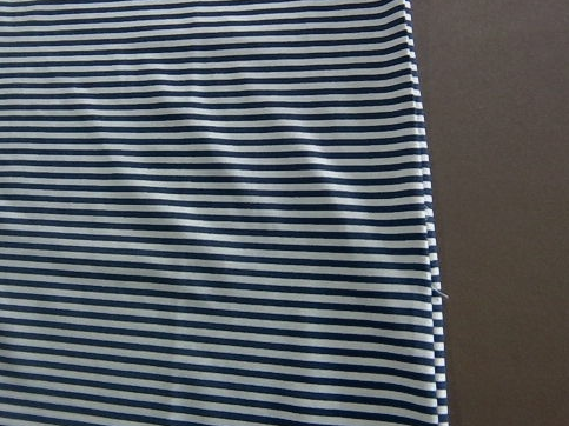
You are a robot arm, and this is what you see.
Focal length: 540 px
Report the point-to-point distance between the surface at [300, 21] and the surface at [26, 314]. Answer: 201 mm.
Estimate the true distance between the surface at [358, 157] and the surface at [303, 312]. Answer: 76 mm.
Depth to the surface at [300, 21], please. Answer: 271 mm.
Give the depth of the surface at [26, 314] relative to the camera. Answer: 269 mm.
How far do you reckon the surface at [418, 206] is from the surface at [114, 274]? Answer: 147 mm.
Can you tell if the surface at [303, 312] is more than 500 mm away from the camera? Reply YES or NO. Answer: NO.
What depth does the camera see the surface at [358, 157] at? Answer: 255 mm.
